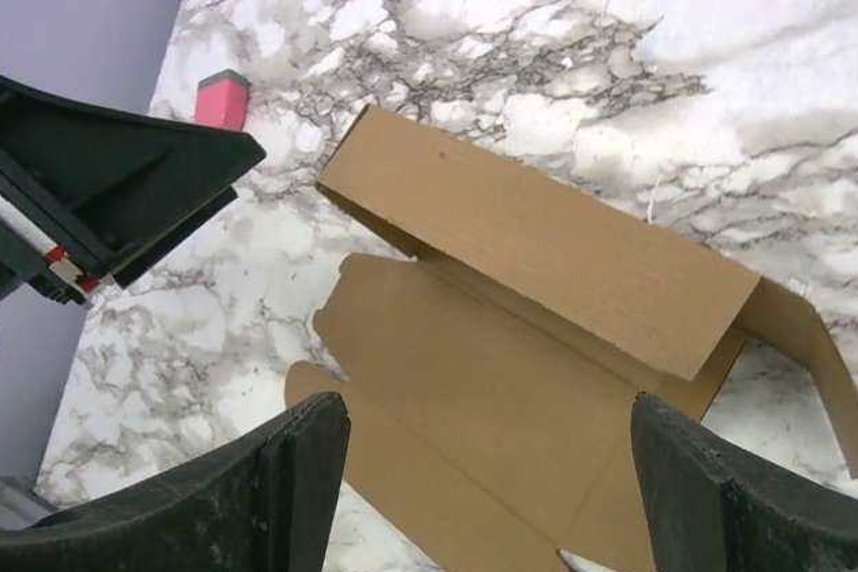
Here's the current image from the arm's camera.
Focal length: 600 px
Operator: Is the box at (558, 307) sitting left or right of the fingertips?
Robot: right
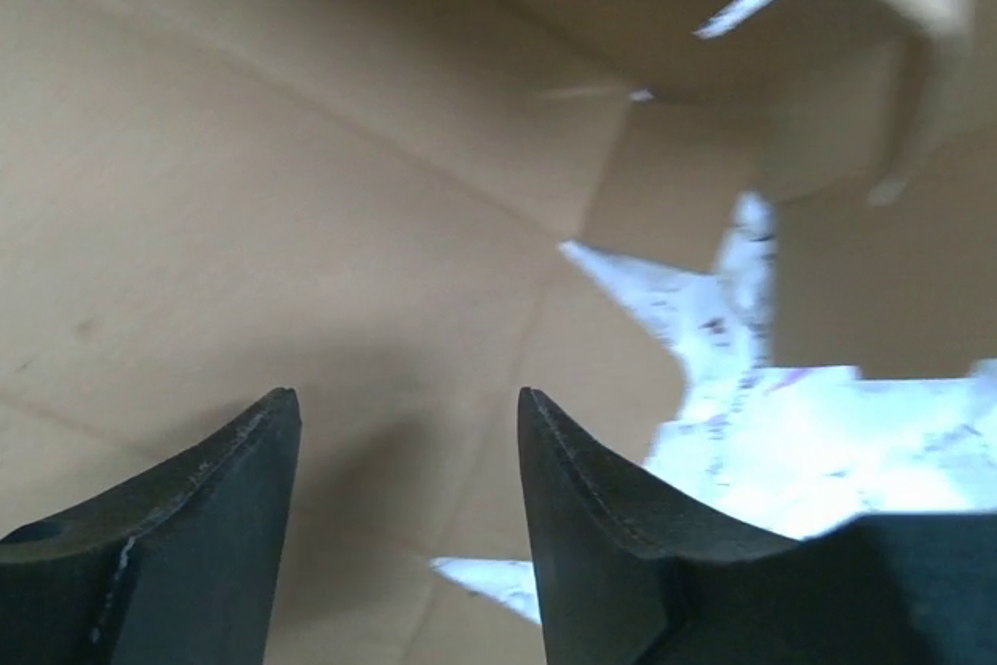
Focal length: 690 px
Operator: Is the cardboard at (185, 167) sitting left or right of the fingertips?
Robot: left
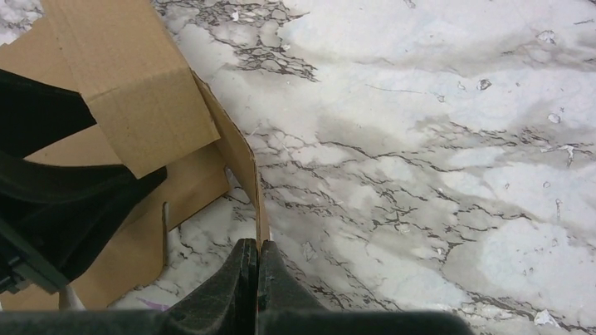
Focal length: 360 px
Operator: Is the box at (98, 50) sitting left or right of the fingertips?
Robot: left
